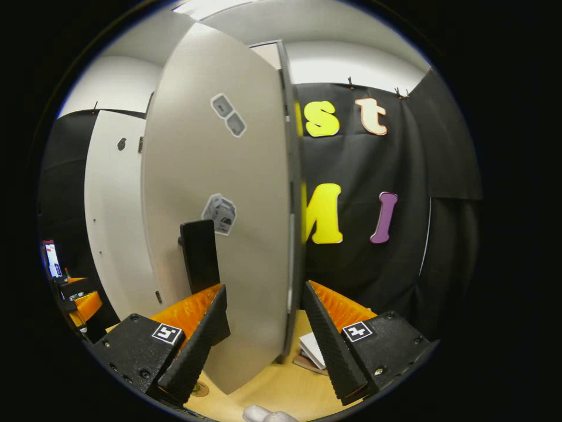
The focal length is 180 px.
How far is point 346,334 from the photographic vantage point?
6.2 cm

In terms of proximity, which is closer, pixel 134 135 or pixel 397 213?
pixel 134 135

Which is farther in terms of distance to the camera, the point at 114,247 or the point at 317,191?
the point at 317,191

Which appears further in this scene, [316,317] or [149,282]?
[149,282]

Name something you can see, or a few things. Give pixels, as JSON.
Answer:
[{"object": "black cloth wall", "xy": [411, 247]}]

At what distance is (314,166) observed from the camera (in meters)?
0.829

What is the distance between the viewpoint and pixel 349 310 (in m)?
0.092

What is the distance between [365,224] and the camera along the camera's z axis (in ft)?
2.657

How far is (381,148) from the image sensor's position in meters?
0.756

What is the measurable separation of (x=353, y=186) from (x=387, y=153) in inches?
12.45

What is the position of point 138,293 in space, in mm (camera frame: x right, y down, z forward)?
(-467, 304, 371)

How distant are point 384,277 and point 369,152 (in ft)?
2.529

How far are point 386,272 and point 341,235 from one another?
0.396m

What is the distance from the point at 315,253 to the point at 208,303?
80.9 centimetres

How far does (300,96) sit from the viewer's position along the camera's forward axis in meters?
0.798

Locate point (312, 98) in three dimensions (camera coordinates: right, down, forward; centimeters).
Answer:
(21.2, -74.2, 78.5)

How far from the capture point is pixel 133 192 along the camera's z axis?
0.412 metres

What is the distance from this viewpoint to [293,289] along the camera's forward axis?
1.146 ft
